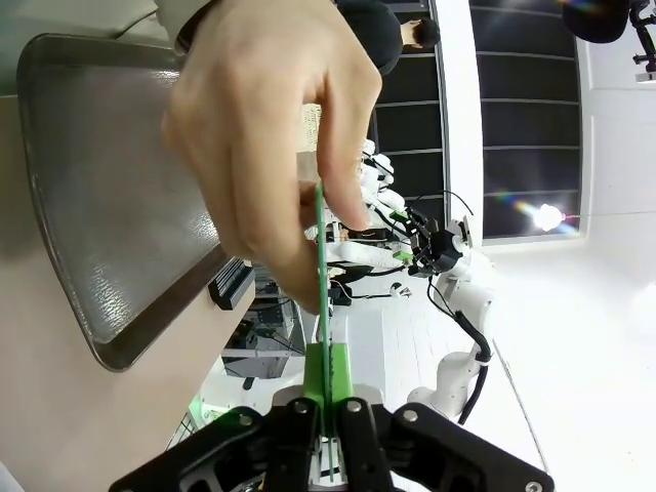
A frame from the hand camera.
Quick one: depth of the point at (570, 358)?
A) 1.87 m
B) 3.43 m
B
Who is nearer to the camera, the point at (644, 256) or the point at (483, 131)?
A) the point at (483, 131)
B) the point at (644, 256)
B
How much more depth does the point at (468, 299) have than the point at (187, 385)?
A) 0.04 m
B) 0.12 m
C) 0.07 m
B
In terms of distance from the camera, by what margin does the point at (573, 250) exceed the point at (261, 301)?
A) 3.14 m
B) 5.75 m
A
Could you work out the distance between the point at (261, 301) and the point at (573, 250)?
A) 0.86 m
B) 1.59 m
C) 2.95 m
D) 5.47 m
D
how far is it the point at (468, 299) to the point at (644, 256)
A) 1.57 m
B) 5.36 m
C) 2.90 m
B
Compute the norm of the vector from the point at (483, 131) to the point at (187, 385).
A) 5.83 m
B) 3.65 m
A
